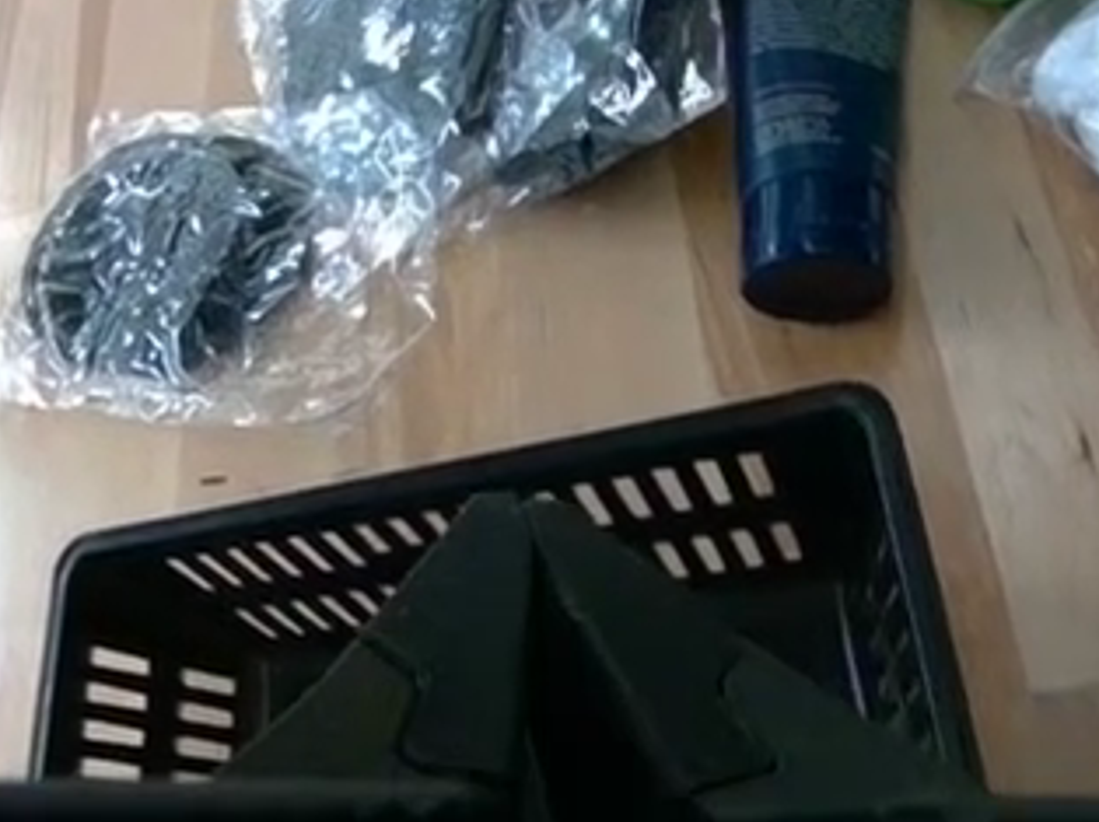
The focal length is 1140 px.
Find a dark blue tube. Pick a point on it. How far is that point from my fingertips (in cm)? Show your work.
Where the fingertips would meet: pixel (523, 573), depth ~ 11.0 cm
Dark blue tube: pixel (817, 29), depth ~ 22.8 cm
Forward = object depth - fingertip depth = 22.8 - 11.0 = 11.8 cm
Right of the fingertips ~ 7.1 cm
Down from the fingertips ~ -8.9 cm
Straight-line distance = sqrt(forward**2 + right**2 + down**2) = sqrt(11.8**2 + 7.1**2 + (-8.9)**2) = 16.4 cm
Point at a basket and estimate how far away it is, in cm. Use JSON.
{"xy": [218, 603], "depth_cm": 23.5}
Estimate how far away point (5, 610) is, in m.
0.296
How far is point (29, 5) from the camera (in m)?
0.415
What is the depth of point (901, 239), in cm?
22.7
